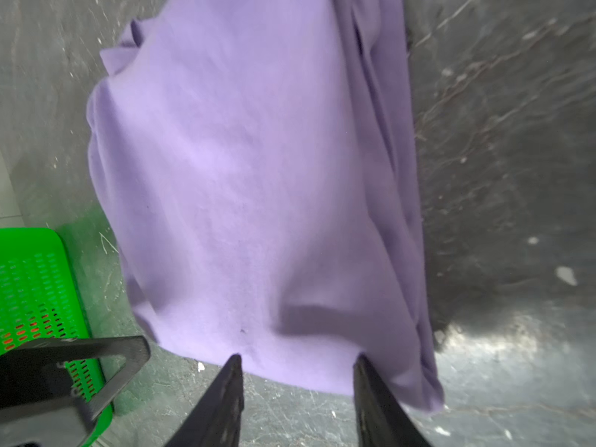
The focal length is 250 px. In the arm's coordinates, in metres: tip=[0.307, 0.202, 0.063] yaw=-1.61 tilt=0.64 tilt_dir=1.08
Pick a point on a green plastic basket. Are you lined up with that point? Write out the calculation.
Green plastic basket: at (16, 297)
Going straight down, the gripper lands at: (320, 336)
Error right in the image ≈ -0.409 m
Error up in the image ≈ -0.079 m (measured in the arm's xy plane; from this camera angle, the point appears above the landing spot)
Image right, in the arm's axes = (cos(yaw), sin(yaw)) = (cos(-1.61), sin(-1.61)) = (-0.039, -0.999)
Image up, in the arm's axes = (-sin(yaw), cos(yaw)) = (0.999, -0.039)
Move = error right × image right + error up × image up = -0.409 × (-0.039, -0.999) + (-0.079) × (0.999, -0.039) = (-0.063, 0.412) m
Target = tip + move = (0.307, 0.202) + (-0.063, 0.412) = (0.244, 0.614) m
Length of the move = √((-0.063)² + 0.412²) = 0.417 m
Lined up (within 0.02 m)? 0.417 ≥ 0.02, so no
